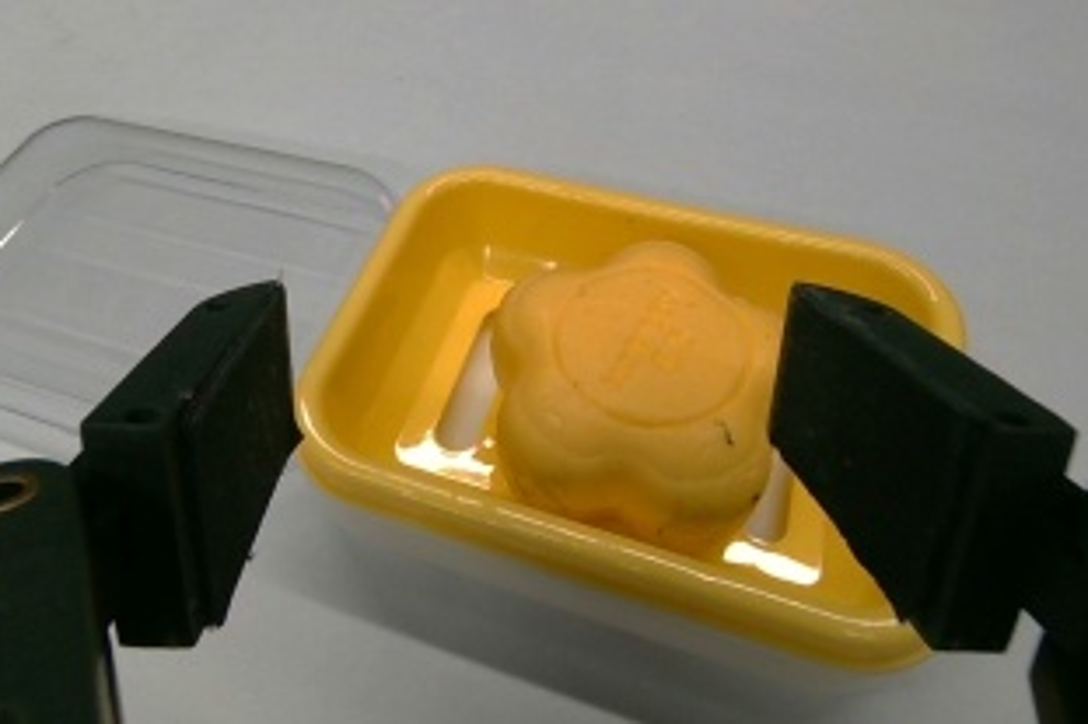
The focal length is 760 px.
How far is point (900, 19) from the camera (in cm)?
28.7
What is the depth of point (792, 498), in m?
0.170
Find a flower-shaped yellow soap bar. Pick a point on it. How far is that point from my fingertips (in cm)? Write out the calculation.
Where the fingertips would meet: pixel (527, 348), depth ~ 11.2 cm
Flower-shaped yellow soap bar: pixel (634, 355), depth ~ 14.5 cm
Ahead = object depth - fingertip depth = 14.5 - 11.2 = 3.3 cm
Right of the fingertips ~ 2.3 cm
Down from the fingertips ~ 0.3 cm
Straight-line distance = sqrt(ahead**2 + right**2 + down**2) = sqrt(3.3**2 + 2.3**2 + 0.3**2) = 4.0 cm
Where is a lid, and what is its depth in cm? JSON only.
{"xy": [127, 222], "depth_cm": 24.5}
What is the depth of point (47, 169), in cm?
26.3
